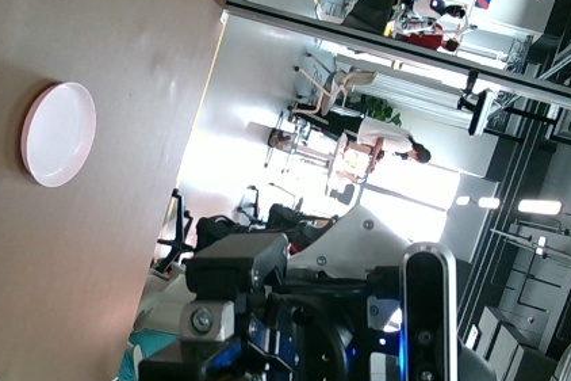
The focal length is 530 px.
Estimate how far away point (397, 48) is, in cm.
130.6
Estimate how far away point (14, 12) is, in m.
0.716
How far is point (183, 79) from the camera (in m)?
1.295
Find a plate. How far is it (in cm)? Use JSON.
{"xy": [60, 128], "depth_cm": 87.9}
